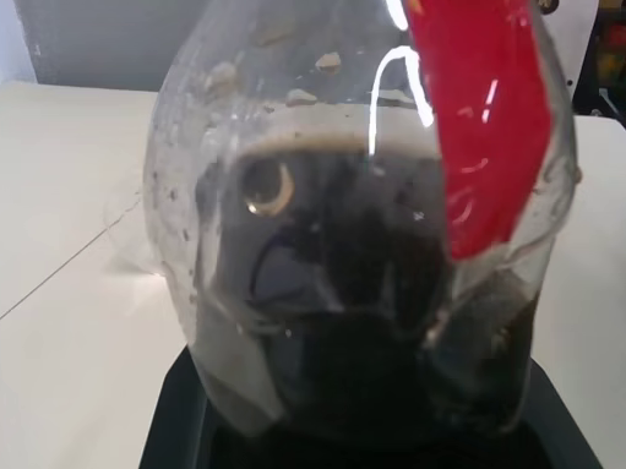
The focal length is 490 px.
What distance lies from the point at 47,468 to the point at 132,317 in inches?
3.47

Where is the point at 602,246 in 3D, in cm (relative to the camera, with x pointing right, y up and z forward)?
(18.5, -0.8, 31.3)

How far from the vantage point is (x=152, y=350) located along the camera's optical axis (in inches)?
9.29

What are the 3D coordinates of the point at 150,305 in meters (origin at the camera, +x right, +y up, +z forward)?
(-0.091, -0.040, 0.266)

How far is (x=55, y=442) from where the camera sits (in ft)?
0.629

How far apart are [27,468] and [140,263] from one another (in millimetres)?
137

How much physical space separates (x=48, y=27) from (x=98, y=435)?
0.700 metres

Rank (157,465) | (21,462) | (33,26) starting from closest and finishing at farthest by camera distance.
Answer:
(157,465), (21,462), (33,26)

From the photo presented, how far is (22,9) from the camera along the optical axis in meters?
0.685

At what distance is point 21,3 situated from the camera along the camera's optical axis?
0.681 m

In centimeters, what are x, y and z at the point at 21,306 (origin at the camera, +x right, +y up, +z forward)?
(-16.4, -4.1, 26.4)

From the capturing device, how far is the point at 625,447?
0.646 ft

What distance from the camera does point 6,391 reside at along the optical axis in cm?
21.4

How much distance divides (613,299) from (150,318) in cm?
25.4

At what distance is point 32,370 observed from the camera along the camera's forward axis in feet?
0.737

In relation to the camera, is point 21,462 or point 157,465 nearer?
point 157,465

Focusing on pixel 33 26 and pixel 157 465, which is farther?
pixel 33 26

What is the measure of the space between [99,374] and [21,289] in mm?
97

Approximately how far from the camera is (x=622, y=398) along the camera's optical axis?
0.710 ft

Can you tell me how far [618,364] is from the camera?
9.17 inches

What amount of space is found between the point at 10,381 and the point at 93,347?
38 millimetres

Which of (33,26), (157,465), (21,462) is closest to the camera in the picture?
(157,465)
